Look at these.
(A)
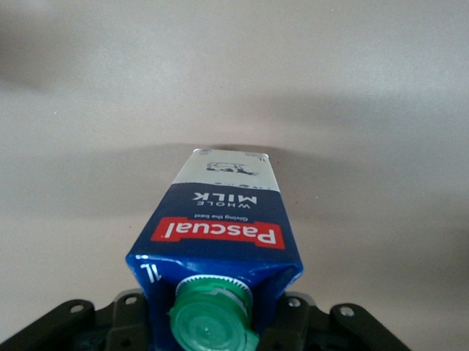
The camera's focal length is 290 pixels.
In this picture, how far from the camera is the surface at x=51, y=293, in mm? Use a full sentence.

The distance between the lens and the surface at x=51, y=293 is 405mm.

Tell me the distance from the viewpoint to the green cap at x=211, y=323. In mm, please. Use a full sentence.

The green cap at x=211, y=323 is at a depth of 107mm.

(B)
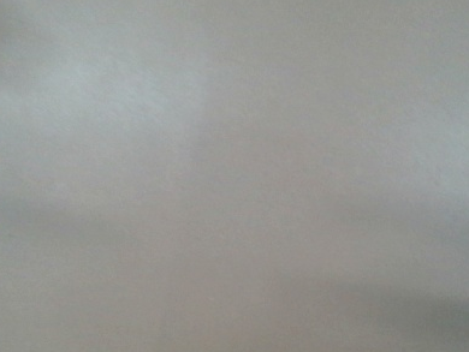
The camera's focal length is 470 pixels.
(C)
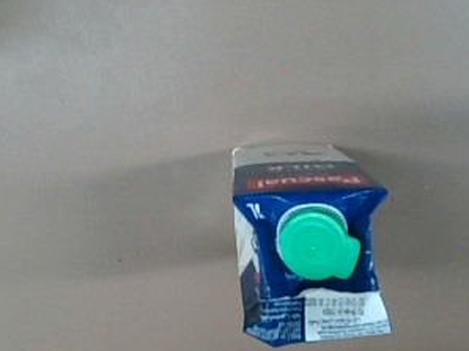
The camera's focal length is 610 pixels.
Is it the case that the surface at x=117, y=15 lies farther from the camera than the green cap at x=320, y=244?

Yes.

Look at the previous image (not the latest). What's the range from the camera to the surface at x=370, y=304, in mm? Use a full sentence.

The camera sees the surface at x=370, y=304 at a depth of 498mm.

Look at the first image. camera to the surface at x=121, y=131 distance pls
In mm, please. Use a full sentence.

Along the camera's viewing axis, the surface at x=121, y=131 is 339mm out.

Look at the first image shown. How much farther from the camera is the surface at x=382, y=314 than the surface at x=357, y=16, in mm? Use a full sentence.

The distance from the camera to the surface at x=382, y=314 minus the distance to the surface at x=357, y=16 comes out to 114mm.

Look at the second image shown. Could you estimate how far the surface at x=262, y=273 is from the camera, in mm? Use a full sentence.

The distance between the lens and the surface at x=262, y=273 is 506mm.

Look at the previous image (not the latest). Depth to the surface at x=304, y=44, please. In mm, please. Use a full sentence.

Looking through the camera, the surface at x=304, y=44 is about 489mm away.

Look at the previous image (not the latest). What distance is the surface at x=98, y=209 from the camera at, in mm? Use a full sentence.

Relative to the camera, the surface at x=98, y=209 sits at a depth of 518mm.

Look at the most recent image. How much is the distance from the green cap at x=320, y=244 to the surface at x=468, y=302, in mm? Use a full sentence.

distance from the green cap at x=320, y=244 to the surface at x=468, y=302 is roughly 273mm

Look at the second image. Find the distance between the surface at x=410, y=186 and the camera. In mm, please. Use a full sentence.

From where the picture was taken, the surface at x=410, y=186 is about 488mm away.

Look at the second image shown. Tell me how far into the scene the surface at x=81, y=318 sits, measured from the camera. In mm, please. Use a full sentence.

The surface at x=81, y=318 lies at roughly 528mm from the camera.

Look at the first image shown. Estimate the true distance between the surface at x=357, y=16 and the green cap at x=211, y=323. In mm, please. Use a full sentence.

The straight-line distance between the surface at x=357, y=16 and the green cap at x=211, y=323 is 331mm.

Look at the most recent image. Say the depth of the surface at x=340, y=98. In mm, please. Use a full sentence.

In camera coordinates, the surface at x=340, y=98 has a depth of 461mm.

